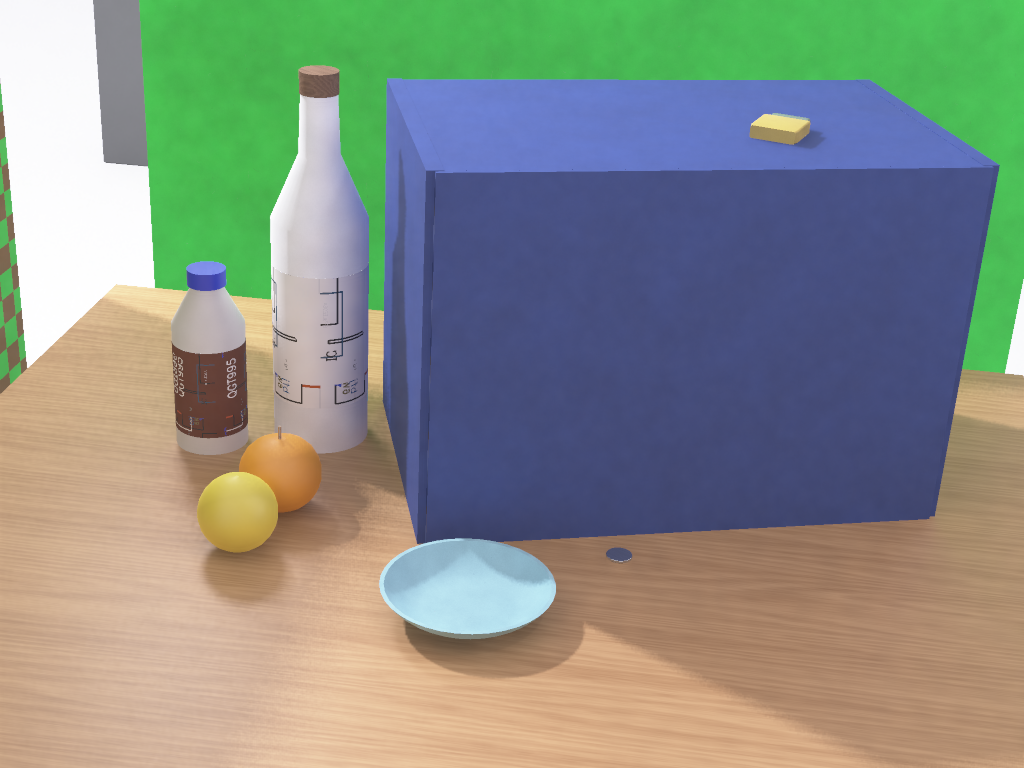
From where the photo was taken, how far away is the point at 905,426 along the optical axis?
1.16 m

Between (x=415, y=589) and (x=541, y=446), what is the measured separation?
0.450 feet

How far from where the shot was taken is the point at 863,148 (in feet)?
3.64

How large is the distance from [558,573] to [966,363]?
679 millimetres

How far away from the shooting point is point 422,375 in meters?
1.07

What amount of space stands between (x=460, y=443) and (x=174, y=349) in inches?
10.39

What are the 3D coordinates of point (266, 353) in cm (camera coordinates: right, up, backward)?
(-22.4, 2.8, -142.2)

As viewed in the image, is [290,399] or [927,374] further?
[290,399]

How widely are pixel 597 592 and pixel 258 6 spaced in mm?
769

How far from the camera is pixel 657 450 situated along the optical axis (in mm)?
1130

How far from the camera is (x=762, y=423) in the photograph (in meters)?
1.14

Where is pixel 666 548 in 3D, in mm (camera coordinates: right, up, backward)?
(113, -120, -1142)

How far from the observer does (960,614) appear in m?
1.08

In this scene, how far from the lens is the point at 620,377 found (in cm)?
109.9

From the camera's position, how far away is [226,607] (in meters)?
1.05

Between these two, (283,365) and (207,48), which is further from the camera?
(207,48)

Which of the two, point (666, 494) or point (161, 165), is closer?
point (666, 494)
